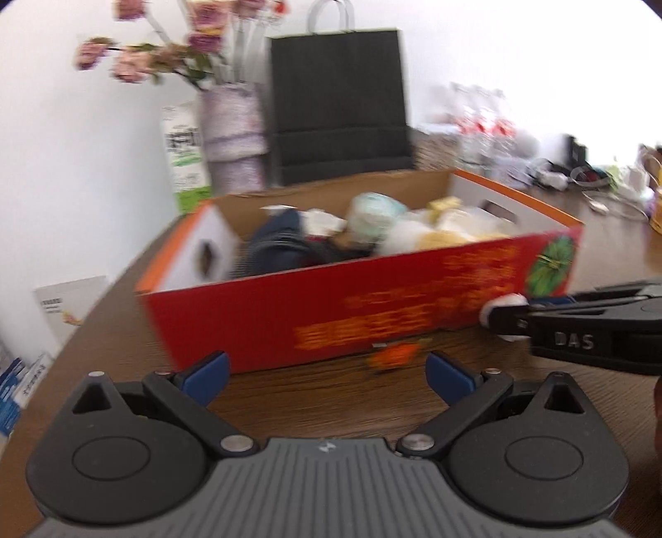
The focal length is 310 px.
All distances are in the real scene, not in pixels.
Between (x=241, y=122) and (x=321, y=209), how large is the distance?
0.921ft

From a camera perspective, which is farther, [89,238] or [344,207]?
[89,238]

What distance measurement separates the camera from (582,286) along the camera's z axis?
0.232 m

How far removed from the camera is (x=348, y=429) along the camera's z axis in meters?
0.152

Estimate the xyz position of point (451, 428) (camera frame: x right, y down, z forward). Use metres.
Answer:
(0.029, 0.036, 0.062)

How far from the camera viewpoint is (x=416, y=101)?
60.3 centimetres

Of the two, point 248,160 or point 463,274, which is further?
point 248,160

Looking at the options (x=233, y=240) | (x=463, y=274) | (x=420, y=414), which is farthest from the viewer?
(x=233, y=240)

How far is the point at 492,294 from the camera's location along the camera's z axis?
0.190m

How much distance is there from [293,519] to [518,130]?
33.23 inches

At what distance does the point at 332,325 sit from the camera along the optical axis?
0.180 meters

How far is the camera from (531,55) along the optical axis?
0.527 meters

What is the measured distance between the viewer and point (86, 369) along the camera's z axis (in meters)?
0.200

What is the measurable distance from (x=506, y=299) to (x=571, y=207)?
0.461 m

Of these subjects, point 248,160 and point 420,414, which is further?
point 248,160

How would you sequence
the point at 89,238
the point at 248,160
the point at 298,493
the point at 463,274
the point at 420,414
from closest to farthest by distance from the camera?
the point at 298,493, the point at 420,414, the point at 463,274, the point at 248,160, the point at 89,238

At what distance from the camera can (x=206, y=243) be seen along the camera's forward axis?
28.0 cm

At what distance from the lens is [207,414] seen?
0.068m

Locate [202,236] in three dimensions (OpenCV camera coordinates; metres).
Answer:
(-0.121, -0.039, 0.280)

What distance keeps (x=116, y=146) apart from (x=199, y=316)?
2.324ft

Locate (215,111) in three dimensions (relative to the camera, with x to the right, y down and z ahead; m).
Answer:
(-0.208, -0.304, 0.485)

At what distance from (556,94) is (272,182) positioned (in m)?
0.827

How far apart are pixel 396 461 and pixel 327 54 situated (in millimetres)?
614
